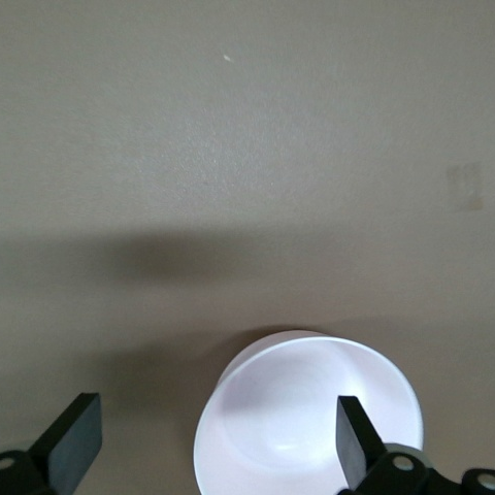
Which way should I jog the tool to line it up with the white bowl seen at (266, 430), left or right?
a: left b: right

b: right

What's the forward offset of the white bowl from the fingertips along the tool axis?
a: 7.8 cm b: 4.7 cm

a: 7.8 cm

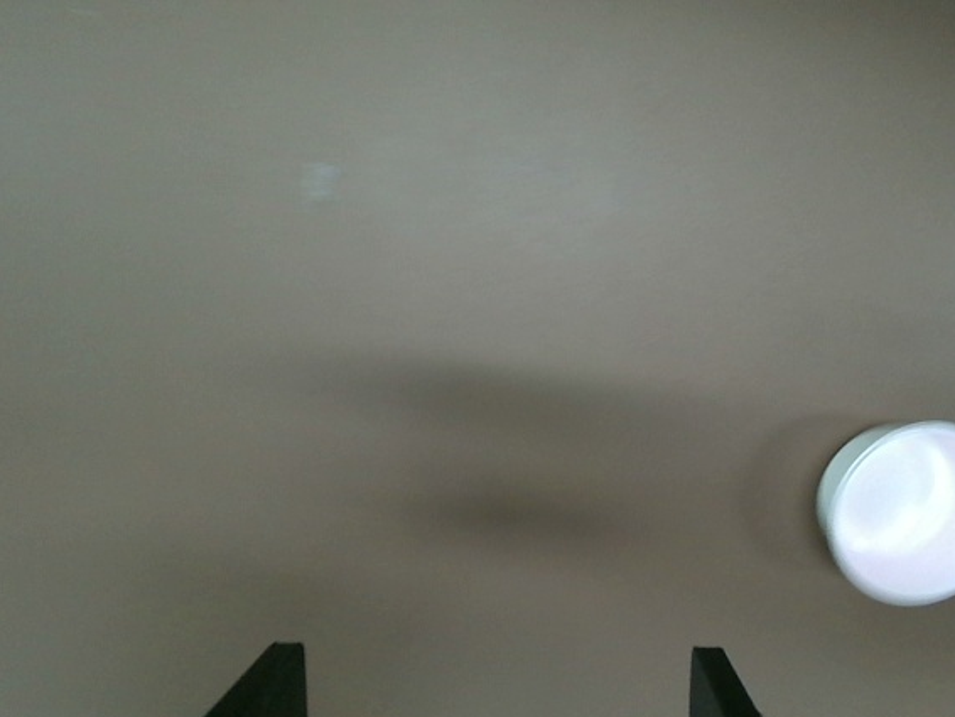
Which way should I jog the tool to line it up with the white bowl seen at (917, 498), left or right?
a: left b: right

b: right

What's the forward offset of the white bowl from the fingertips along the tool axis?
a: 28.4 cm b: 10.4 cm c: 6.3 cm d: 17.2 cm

a: 28.4 cm

